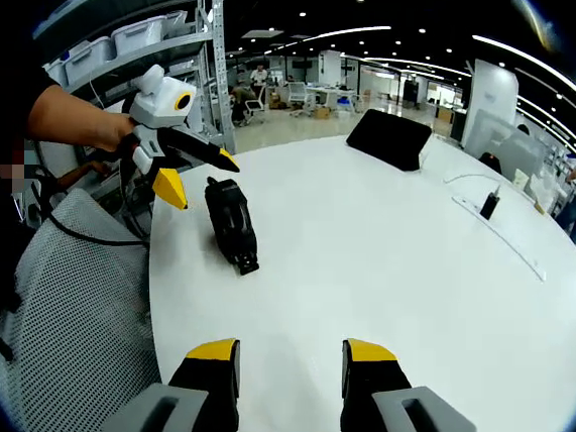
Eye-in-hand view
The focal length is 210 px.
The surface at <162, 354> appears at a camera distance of 15.8cm.
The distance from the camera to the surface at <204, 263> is 25.9cm.
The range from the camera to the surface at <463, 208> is 33.5cm.
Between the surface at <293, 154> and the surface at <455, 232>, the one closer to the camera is the surface at <455, 232>.
